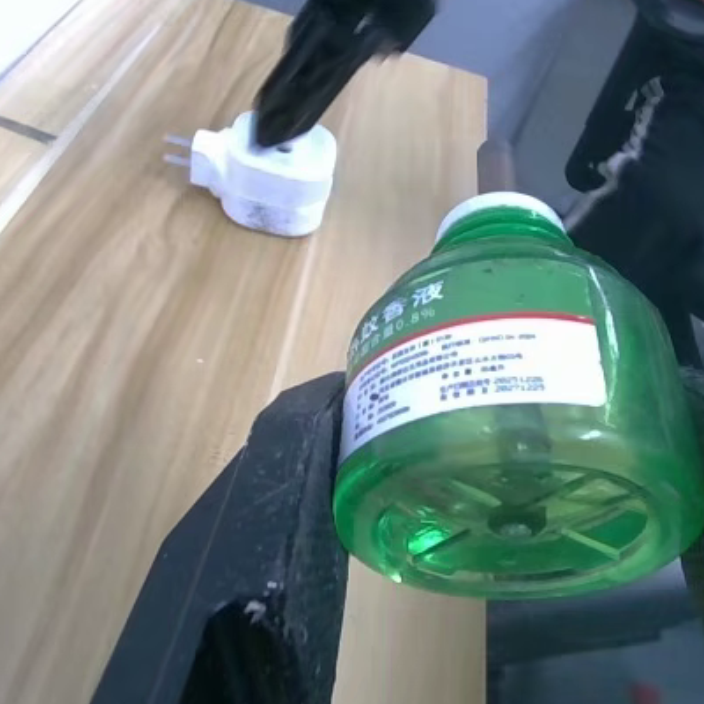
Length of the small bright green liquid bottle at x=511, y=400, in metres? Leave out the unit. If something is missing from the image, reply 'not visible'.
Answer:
0.055
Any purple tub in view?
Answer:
No.
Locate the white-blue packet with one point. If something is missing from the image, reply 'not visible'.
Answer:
not visible
